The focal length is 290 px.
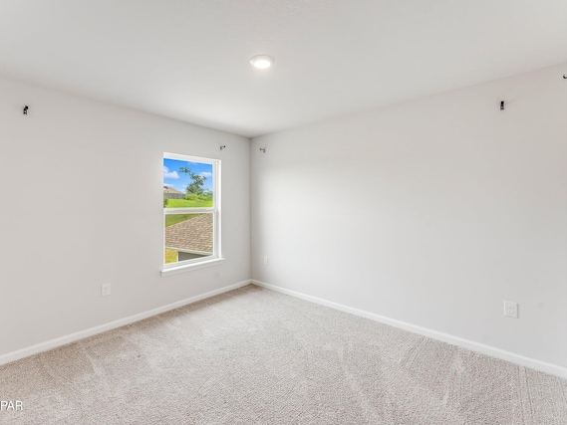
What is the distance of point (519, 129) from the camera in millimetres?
2321

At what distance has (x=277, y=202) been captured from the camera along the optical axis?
13.2 ft

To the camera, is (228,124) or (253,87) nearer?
(253,87)

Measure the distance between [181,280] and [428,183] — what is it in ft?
9.60

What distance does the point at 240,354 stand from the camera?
7.83 feet

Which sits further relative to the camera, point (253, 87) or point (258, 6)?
point (253, 87)

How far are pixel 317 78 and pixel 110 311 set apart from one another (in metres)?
2.94

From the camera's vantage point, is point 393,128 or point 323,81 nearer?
point 323,81

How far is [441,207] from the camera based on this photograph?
106 inches

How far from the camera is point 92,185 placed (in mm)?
2664

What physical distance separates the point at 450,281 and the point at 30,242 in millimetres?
3674

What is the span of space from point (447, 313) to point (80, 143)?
3729mm

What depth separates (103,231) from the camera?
2.75 meters

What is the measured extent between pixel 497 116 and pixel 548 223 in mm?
906

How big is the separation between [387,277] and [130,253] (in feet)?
8.94

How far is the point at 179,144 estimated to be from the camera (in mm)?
3395

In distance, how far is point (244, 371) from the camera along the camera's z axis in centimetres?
215

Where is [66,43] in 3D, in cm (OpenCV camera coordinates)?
(-136, -106, 173)

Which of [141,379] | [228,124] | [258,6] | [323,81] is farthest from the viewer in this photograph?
[228,124]

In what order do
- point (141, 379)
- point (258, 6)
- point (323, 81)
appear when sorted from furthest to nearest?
point (323, 81) > point (141, 379) > point (258, 6)

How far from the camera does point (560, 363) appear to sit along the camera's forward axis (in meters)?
2.19

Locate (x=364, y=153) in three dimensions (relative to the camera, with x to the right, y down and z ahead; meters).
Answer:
(0.88, -0.65, 3.20)

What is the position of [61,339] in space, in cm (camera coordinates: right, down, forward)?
(-199, 114, 246)
